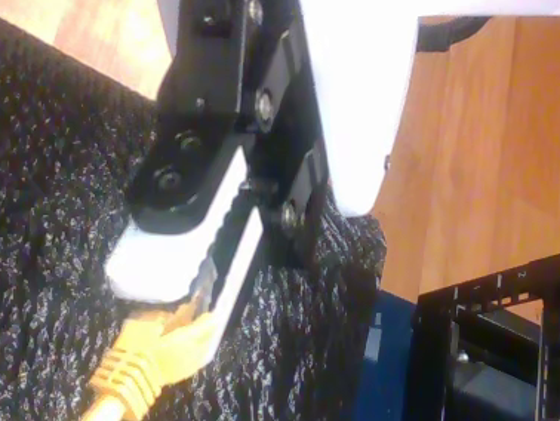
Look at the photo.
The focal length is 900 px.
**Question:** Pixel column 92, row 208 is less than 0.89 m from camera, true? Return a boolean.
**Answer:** True

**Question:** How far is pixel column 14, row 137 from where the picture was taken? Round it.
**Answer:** 0.51 m.

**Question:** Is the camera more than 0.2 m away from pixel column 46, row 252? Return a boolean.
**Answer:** True

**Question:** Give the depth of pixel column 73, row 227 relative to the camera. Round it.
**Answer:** 0.52 m.

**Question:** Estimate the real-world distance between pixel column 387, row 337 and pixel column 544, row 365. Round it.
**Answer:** 0.14 m.

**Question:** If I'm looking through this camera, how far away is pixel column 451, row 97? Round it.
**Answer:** 2.05 m.

